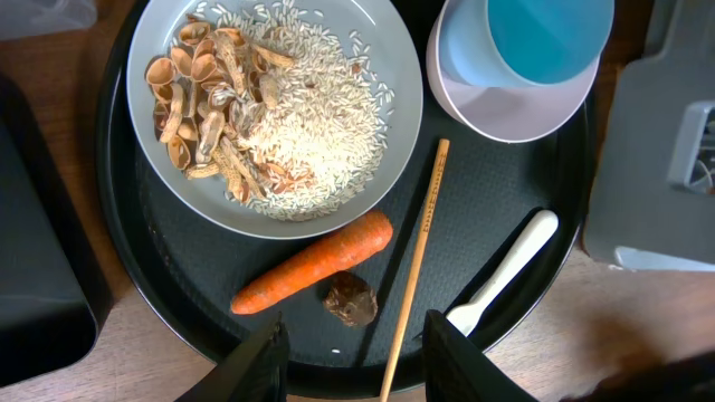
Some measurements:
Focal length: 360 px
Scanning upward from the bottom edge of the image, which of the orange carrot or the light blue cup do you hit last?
the light blue cup
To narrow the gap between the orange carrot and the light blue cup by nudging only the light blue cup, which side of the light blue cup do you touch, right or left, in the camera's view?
right
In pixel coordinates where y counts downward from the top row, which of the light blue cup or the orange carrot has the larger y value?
the orange carrot
